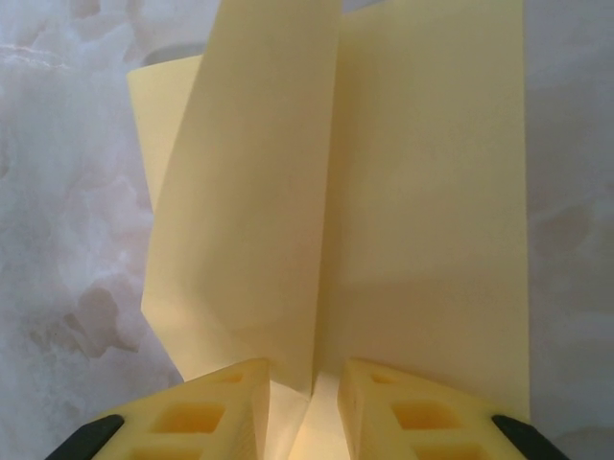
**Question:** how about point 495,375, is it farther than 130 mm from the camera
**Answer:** nope

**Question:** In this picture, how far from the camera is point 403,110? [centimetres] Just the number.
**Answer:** 7.5

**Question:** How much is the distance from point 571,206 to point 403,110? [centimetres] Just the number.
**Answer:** 3.5

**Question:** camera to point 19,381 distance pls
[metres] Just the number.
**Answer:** 0.187

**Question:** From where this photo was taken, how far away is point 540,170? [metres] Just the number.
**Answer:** 0.066

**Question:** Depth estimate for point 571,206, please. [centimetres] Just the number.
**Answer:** 6.5

